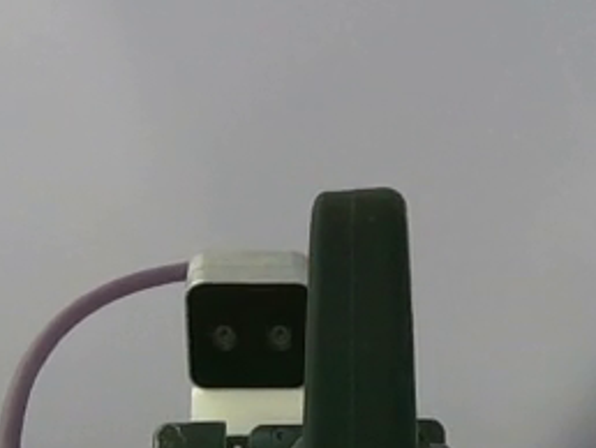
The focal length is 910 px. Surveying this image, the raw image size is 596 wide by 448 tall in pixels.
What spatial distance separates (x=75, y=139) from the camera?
2.429ft

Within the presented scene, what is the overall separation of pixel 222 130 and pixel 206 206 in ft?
0.206

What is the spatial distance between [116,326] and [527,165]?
0.379 meters

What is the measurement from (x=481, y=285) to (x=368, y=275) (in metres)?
0.714

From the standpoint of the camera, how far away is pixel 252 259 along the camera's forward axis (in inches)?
12.03

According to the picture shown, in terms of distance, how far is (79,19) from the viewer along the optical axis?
2.385 ft

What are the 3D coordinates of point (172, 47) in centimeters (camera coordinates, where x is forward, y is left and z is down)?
(73.9, 9.5, -13.4)

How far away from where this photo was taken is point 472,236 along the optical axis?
79.9cm

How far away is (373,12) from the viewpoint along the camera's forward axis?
0.757 metres

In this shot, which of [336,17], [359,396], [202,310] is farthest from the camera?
[336,17]

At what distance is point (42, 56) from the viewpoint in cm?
72.7

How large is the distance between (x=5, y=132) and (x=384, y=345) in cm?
67.3

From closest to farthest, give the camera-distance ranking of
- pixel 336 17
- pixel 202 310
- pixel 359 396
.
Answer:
pixel 359 396 < pixel 202 310 < pixel 336 17

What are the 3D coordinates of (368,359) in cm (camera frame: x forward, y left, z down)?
(10.3, -0.8, 1.6)

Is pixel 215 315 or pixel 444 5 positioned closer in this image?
pixel 215 315

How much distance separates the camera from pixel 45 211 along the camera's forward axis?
2.444ft

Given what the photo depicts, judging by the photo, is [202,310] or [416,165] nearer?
[202,310]

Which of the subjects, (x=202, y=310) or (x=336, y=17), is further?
(x=336, y=17)

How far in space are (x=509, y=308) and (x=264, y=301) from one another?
56.1 centimetres

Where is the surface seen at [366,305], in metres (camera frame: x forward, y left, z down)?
(0.109, -0.008, 0.010)

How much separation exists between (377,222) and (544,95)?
2.316ft

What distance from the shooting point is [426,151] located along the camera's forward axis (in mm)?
781

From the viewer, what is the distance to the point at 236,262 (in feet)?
0.995
